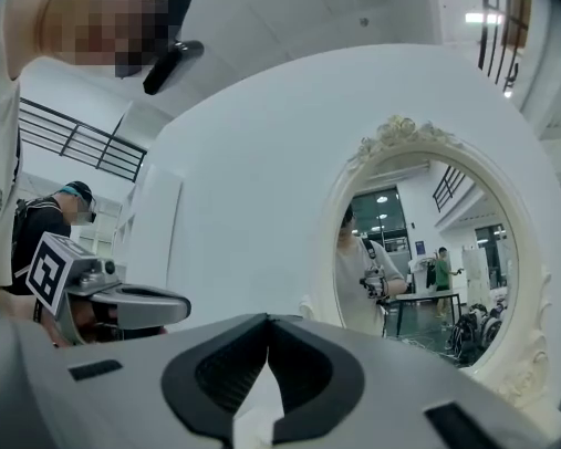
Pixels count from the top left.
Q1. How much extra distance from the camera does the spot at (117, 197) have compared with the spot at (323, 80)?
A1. approximately 169.0 centimeters

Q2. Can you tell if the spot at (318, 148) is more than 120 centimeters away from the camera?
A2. no

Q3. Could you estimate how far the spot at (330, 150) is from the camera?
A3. approximately 50.6 centimeters

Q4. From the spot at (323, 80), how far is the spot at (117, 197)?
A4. approximately 361.9 centimeters

